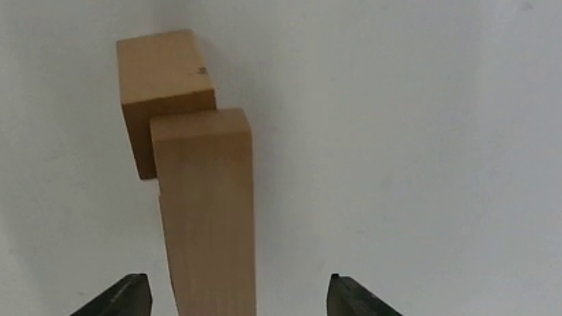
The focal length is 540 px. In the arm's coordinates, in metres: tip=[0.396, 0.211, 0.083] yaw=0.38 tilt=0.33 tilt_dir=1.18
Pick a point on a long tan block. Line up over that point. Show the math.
Long tan block: at (207, 220)
Where the gripper would land: (229, 265)
Error right in the image ~ -0.006 m
Error up in the image ~ 0.018 m
Image right, in the arm's axes = (cos(yaw), sin(yaw)) = (cos(0.38), sin(0.38)) = (0.929, 0.371)
Image up, in the arm's axes = (-sin(yaw), cos(yaw)) = (-0.371, 0.929)
Move = error right * image right + error up * image up = -0.006 * (0.929, 0.371) + 0.018 * (-0.371, 0.929) = (-0.012, 0.014) m
Goal = tip + move = (0.396, 0.211) + (-0.012, 0.014) = (0.384, 0.225) m
Distance to move = sqrt((-0.012)**2 + 0.014**2) = 0.018 m
Lined up before the move (within 0.02 m)? 0.018 < 0.02, so yes
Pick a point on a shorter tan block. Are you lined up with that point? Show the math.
Shorter tan block: at (166, 90)
Where the gripper would land: (229, 265)
Error right in the image ~ -0.012 m
Error up in the image ~ 0.048 m
Image right, in the arm's axes = (cos(yaw), sin(yaw)) = (cos(0.38), sin(0.38)) = (0.929, 0.371)
Image up, in the arm's axes = (-sin(yaw), cos(yaw)) = (-0.371, 0.929)
Move = error right * image right + error up * image up = -0.012 * (0.929, 0.371) + 0.048 * (-0.371, 0.929) = (-0.029, 0.040) m
Goal = tip + move = (0.396, 0.211) + (-0.029, 0.040) = (0.367, 0.251) m
Distance to move = sqrt((-0.029)**2 + 0.040**2) = 0.049 m
Lined up (within 0.02 m)? 0.049 >= 0.02, so no
